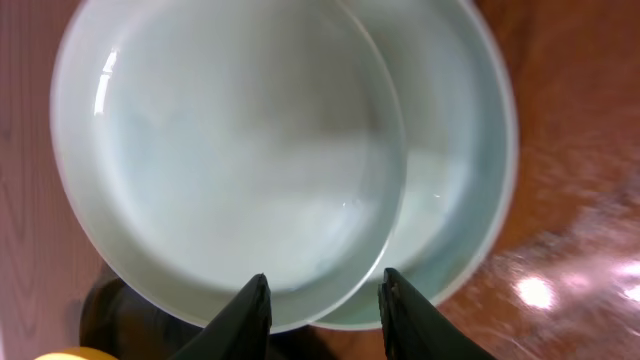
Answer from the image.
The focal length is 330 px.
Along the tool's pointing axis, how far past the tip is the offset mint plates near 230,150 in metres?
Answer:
Roughly 0.081 meters.
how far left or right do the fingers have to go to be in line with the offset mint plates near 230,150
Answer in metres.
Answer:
Left: 0.044 meters.
